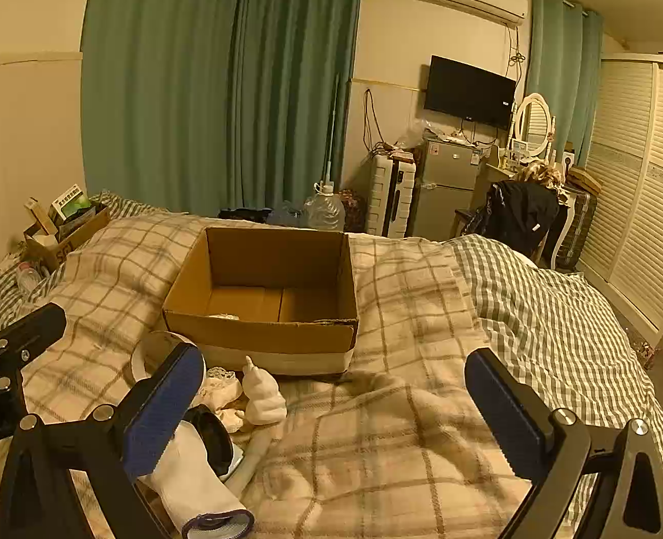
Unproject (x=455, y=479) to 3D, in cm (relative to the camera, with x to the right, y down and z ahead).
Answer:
(9.2, 15.9, 18.5)

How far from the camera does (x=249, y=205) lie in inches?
101.56

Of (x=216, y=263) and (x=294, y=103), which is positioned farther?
(x=294, y=103)

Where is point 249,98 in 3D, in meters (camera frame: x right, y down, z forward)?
(-0.650, -1.335, 2.161)

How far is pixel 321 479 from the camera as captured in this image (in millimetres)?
218

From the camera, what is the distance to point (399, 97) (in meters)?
2.093

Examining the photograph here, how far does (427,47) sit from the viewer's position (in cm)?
187.9

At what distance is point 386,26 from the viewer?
6.012 ft

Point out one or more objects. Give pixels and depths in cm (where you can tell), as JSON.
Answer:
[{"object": "white figurine", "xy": [262, 396], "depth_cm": 31.5}, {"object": "clear tape roll", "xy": [152, 353]}, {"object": "open cardboard box", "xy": [264, 322]}, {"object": "white sock", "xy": [198, 491], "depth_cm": 16.3}]

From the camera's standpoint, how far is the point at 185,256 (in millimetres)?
514

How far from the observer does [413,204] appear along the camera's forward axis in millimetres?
2144

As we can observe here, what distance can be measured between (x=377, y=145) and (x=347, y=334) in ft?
7.230

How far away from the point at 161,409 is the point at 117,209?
88.0 centimetres

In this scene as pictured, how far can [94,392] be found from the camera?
239 mm

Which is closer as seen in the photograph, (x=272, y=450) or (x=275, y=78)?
(x=272, y=450)

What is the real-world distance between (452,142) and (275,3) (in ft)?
5.752

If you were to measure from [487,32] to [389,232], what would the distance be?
1.877 m

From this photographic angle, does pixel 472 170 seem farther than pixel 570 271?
No
